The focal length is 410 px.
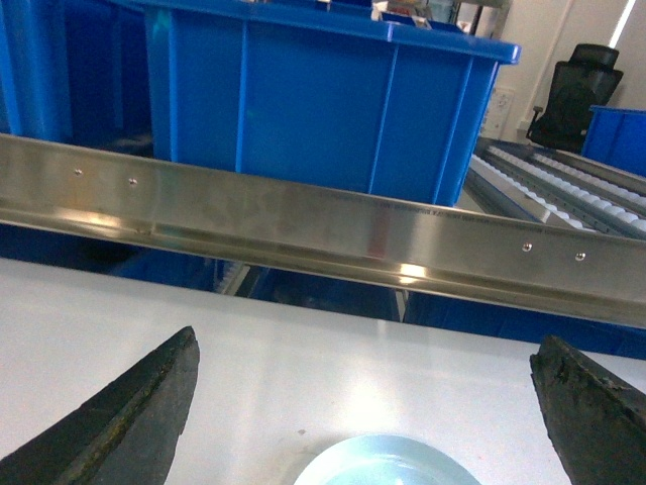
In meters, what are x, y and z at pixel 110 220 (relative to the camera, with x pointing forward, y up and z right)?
(0.433, 0.034, -0.239)

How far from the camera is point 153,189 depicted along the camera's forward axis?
0.408 m

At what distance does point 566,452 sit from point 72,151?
457 mm

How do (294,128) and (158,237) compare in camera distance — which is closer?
(294,128)

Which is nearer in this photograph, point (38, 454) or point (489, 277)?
point (38, 454)

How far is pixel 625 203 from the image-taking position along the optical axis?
79.2cm

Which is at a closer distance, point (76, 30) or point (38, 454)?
point (38, 454)

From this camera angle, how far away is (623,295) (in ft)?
1.434

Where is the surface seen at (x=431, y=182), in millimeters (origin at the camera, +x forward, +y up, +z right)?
(401, 69, 99)

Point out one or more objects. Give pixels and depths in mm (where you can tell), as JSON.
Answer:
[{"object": "blue plate", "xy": [379, 464], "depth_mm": 349}, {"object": "black chair", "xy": [575, 96]}, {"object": "roller conveyor", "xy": [565, 182]}]

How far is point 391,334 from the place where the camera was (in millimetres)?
504

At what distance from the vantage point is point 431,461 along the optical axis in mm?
352

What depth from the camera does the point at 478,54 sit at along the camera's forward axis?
336 millimetres

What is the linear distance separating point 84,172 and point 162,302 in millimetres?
171

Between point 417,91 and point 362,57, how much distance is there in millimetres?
58

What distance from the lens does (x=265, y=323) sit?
0.487 meters

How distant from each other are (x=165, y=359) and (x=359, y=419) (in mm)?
347

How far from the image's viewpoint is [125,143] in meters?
0.440
